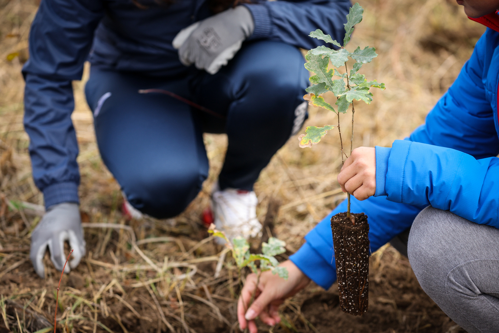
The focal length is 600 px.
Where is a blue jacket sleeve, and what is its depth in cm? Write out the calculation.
Pixel: (378, 236)
Opposite edges: (297, 265), (425, 206)
Apparent size = √((425 - 297)² + (265 - 206)²) = 141 px
Actual size ≈ 24.3 cm
Distance from the camera = focal length · actual size / apparent size = 600 · 24.3 / 141 = 103.4 cm
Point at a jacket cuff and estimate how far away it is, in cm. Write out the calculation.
Pixel: (396, 169)
Opposite edges: (392, 200), (402, 140)
Apparent size = √((402 - 392)² + (200 - 140)²) = 61 px
Actual size ≈ 8.8 cm
Distance from the camera = focal length · actual size / apparent size = 600 · 8.8 / 61 = 86.6 cm
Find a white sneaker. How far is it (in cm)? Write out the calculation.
Pixel: (235, 213)
Opposite edges: (217, 186), (248, 237)
Apparent size = √((248 - 217)² + (237 - 186)²) = 60 px
Actual size ≈ 13.9 cm
Distance from the camera = focal length · actual size / apparent size = 600 · 13.9 / 60 = 139.0 cm
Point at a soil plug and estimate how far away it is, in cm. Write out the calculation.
Pixel: (351, 260)
Opposite edges: (345, 212), (355, 314)
Apparent size = √((355 - 345)² + (314 - 212)²) = 102 px
Actual size ≈ 15.7 cm
Distance from the camera = focal length · actual size / apparent size = 600 · 15.7 / 102 = 92.4 cm
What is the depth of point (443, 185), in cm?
86.0
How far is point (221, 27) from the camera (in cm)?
122.5
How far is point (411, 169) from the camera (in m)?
0.86
